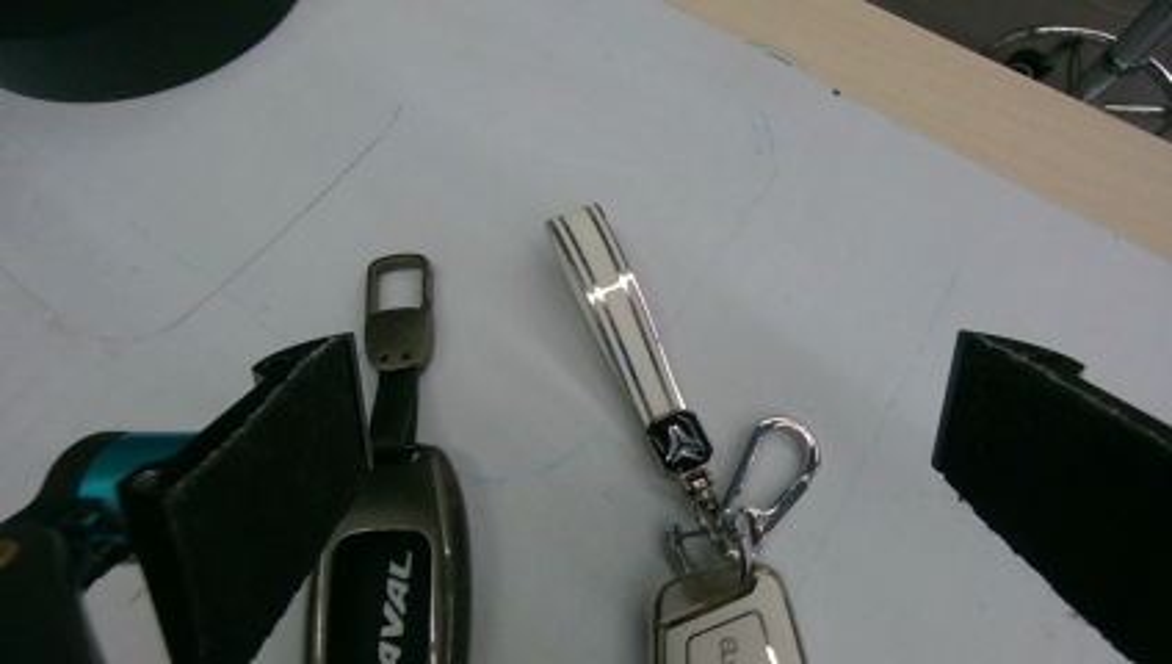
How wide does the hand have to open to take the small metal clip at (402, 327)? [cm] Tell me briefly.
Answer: roughly 1.9 cm
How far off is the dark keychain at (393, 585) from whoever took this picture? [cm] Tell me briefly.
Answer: Roughly 14.9 cm from the viewpoint.
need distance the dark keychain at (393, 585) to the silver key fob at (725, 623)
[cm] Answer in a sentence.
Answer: It's about 8.3 cm.
